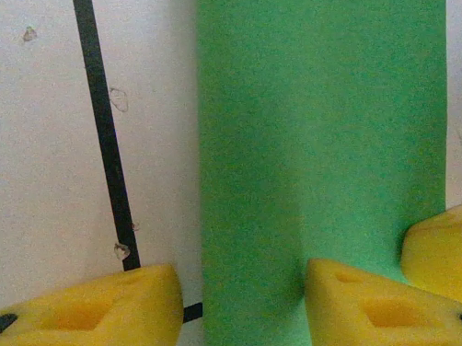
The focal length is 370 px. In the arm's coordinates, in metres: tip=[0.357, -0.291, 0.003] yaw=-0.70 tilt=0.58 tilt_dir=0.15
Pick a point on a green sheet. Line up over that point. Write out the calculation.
Green sheet: pixel (321, 17)
Where the gripper would land: (234, 275)
Offset right in the image ≈ 0.025 m
Offset up in the image ≈ 0.068 m
Image right, in the arm's axes = (cos(yaw), sin(yaw)) = (cos(-0.70), sin(-0.70)) = (0.765, -0.644)
Image up, in the arm's axes = (-sin(yaw), cos(yaw)) = (0.644, 0.765)
Move = offset right × image right + offset up × image up = 0.025 × (0.765, -0.644) + 0.068 × (0.644, 0.765) = (0.063, 0.036) m
New position = tip + move = (0.357, -0.291) + (0.063, 0.036) = (0.420, -0.255) m
Distance to move = √(0.063² + 0.036²) = 0.073 m
Lined up already (within 0.02 m)? 0.073 ≥ 0.02, so no
